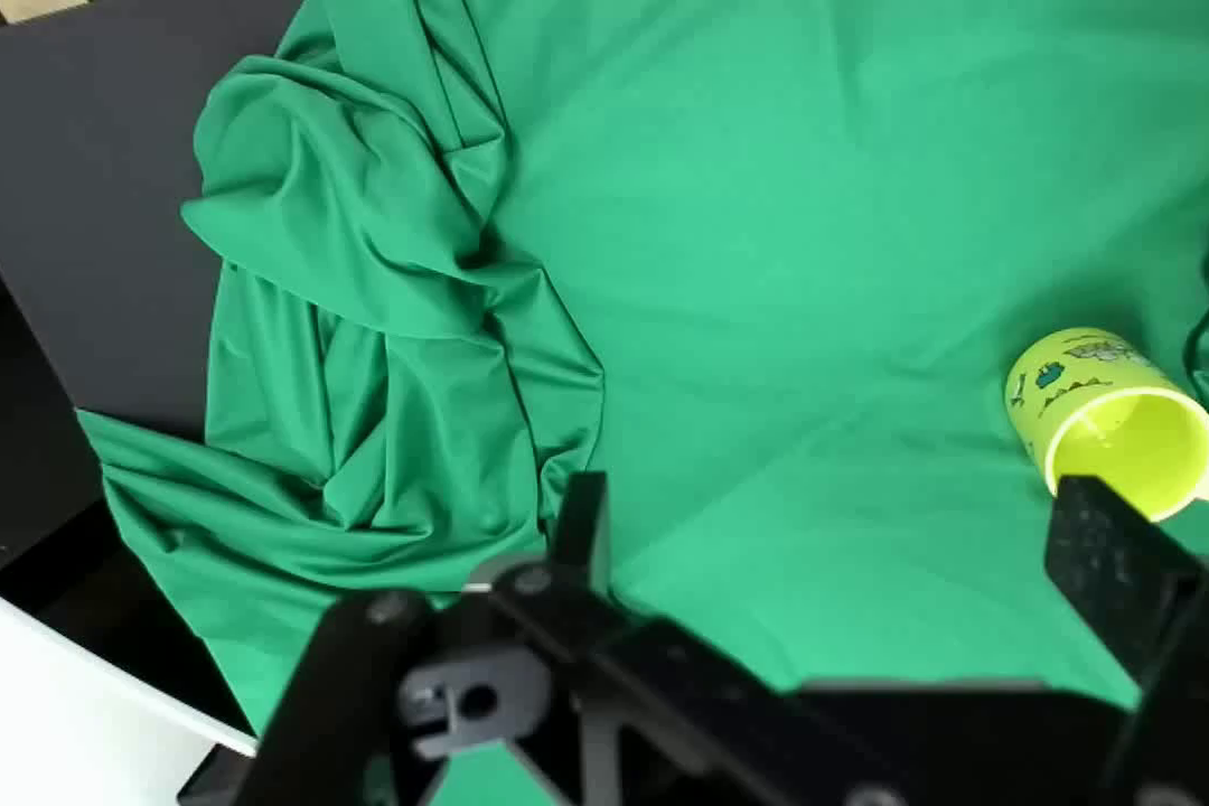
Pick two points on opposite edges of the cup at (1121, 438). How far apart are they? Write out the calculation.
Physical size ≈ 12.1 cm
Edge pixels: (1060, 332), (1166, 517)
Size in pixels = √((1166 − 1060)² + (517 − 332)²) = 213 px
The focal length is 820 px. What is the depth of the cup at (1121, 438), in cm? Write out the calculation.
Depth = focal length × physical size ÷ size in pixels = 820 × 12.1 ÷ 213 = 46.6 cm
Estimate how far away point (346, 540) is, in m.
0.58
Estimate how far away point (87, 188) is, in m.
0.53
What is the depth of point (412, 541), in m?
0.58
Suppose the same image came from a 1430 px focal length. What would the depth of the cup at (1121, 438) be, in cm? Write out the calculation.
Depth = focal length × physical size ÷ size in pixels = 1430 × 12.1 ÷ 213 = 81.2 cm
